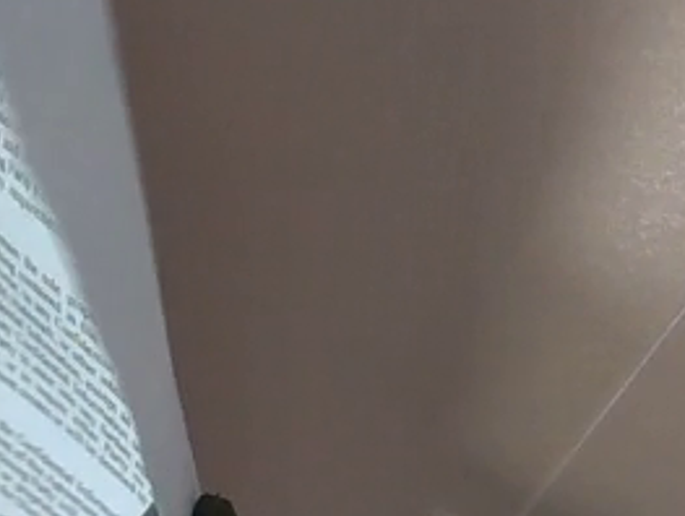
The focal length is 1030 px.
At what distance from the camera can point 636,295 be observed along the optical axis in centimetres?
13.8

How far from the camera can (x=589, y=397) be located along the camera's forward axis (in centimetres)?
14.4

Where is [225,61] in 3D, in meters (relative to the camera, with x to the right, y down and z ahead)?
(-0.019, -0.031, 0.165)

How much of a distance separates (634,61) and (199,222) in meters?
0.075

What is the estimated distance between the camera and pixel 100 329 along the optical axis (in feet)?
0.645

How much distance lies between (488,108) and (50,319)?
10.3 cm

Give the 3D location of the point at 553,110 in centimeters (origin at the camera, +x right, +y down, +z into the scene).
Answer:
(2.7, -1.9, 14.0)

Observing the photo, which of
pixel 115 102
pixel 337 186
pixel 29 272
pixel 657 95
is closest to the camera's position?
pixel 657 95

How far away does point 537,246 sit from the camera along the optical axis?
0.144 m

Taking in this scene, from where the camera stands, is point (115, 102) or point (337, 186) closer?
point (337, 186)

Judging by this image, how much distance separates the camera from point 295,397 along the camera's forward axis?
172 millimetres

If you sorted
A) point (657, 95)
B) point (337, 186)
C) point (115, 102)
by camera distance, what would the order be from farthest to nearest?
point (115, 102) → point (337, 186) → point (657, 95)

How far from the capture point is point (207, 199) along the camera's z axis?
0.569ft

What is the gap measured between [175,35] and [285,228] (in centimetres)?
3.6

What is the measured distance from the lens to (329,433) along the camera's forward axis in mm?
170

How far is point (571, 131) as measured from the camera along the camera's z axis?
139 millimetres

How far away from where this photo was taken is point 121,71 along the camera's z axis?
0.179 metres

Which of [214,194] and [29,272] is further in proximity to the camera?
[29,272]

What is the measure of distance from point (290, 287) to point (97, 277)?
46mm

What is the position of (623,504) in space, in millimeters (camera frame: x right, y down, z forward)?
(39, 35, 145)

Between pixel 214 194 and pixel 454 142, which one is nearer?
pixel 454 142

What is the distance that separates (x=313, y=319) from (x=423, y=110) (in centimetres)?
3.8
